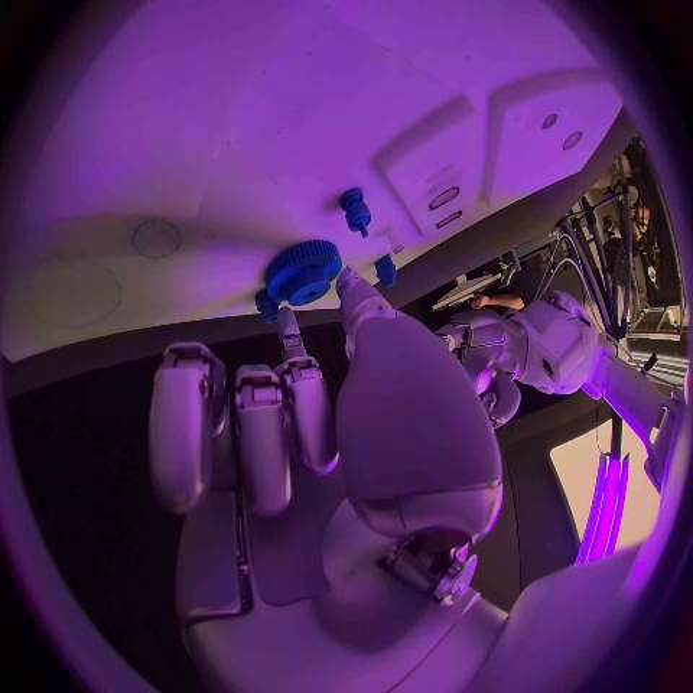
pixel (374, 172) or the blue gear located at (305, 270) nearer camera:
pixel (374, 172)
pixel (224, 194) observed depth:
6.2 cm
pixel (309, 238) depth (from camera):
11.8 cm
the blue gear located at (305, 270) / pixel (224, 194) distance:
7.2 cm
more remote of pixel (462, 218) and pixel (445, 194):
pixel (462, 218)
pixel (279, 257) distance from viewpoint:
12.0 cm
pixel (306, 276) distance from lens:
13.1 cm
